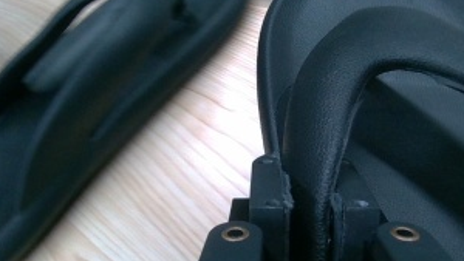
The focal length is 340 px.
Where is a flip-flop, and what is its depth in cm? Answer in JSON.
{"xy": [90, 79], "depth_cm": 18.2}
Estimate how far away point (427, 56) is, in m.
0.113
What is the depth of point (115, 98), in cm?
19.8
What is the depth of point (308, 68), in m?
0.110
